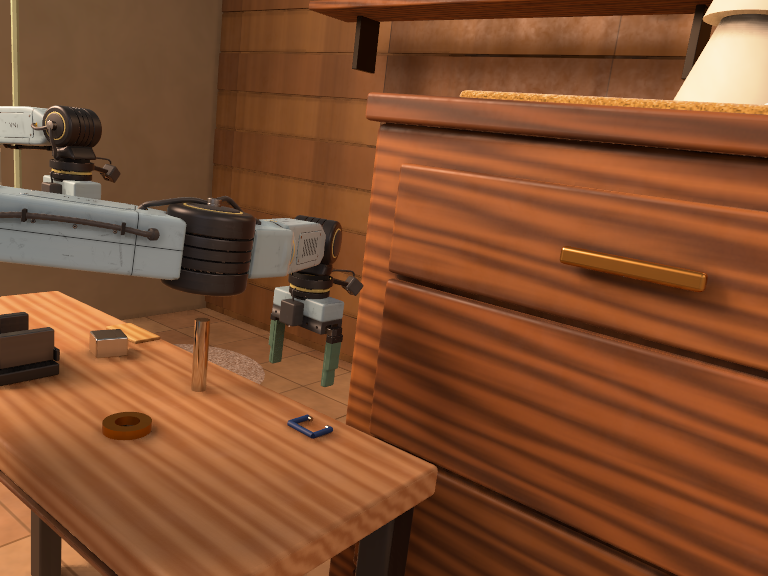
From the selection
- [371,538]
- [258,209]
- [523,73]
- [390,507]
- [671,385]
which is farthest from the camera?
[258,209]

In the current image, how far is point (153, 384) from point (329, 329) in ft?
1.28

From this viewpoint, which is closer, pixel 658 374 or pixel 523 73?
pixel 658 374

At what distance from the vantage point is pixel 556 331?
2.943 ft

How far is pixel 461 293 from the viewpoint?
1003 mm

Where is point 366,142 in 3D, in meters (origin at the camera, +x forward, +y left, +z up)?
(3.554, 0.096, 0.797)

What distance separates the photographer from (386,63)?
11.198 feet

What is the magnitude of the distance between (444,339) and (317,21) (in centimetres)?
314.8

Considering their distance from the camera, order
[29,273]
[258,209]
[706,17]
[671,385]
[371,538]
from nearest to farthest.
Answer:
[671,385], [371,538], [706,17], [29,273], [258,209]

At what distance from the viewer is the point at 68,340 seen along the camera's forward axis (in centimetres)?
133.1

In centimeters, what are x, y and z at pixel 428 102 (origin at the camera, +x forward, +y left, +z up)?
(98.3, -6.7, 28.1)

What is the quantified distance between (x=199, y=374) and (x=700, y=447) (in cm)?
79.6

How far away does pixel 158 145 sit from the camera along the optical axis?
4.03m

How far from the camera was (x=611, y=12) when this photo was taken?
2411 millimetres

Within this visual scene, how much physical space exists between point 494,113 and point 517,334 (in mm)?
316

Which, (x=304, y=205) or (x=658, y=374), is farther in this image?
(x=304, y=205)

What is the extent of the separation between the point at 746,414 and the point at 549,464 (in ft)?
0.89

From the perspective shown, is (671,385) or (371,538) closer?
(671,385)

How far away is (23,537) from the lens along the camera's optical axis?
194.2cm

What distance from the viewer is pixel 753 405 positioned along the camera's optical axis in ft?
2.48

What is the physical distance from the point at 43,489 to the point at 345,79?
3110 mm

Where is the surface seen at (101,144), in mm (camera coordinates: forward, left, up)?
(3747, 1632, 829)

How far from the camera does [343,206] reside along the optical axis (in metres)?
3.70
